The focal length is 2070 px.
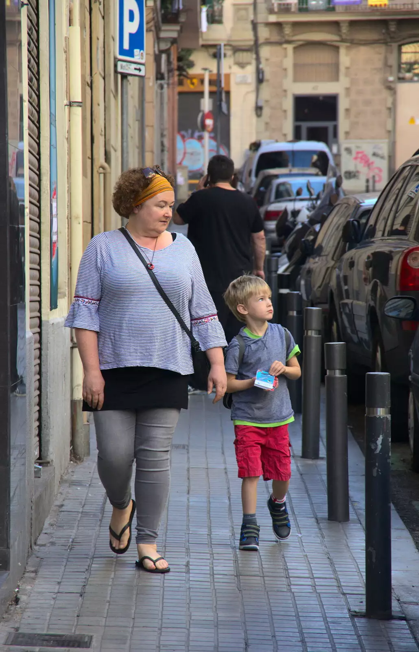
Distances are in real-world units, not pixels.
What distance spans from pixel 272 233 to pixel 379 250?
33.2m

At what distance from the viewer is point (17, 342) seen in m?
8.09

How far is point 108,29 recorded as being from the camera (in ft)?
66.2

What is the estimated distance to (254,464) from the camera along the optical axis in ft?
32.5

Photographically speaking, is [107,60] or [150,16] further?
[150,16]

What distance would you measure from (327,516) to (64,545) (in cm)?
175

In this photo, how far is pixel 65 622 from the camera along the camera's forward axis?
7.82 metres

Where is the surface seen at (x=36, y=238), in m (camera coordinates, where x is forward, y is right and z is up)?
(10.83, -0.90, 0.46)

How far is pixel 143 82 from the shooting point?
36.6 metres

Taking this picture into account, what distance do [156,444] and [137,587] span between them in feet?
2.14

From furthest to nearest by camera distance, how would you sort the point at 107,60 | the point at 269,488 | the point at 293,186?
the point at 293,186, the point at 107,60, the point at 269,488

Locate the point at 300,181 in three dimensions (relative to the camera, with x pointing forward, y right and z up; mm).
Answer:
(52844, 2327, 3664)

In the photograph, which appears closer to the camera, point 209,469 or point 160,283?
point 160,283

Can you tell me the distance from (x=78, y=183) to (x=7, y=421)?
5524 millimetres

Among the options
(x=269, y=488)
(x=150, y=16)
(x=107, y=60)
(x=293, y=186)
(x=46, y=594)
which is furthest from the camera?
(x=293, y=186)

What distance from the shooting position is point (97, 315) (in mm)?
8820

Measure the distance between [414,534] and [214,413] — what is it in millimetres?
6140

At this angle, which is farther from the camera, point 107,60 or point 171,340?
point 107,60

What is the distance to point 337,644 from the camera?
7543mm

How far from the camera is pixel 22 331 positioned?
825 centimetres

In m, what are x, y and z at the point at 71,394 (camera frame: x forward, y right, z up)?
(13.15, -0.87, -0.43)

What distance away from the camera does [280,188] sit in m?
52.9

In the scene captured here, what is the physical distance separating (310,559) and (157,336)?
150 cm
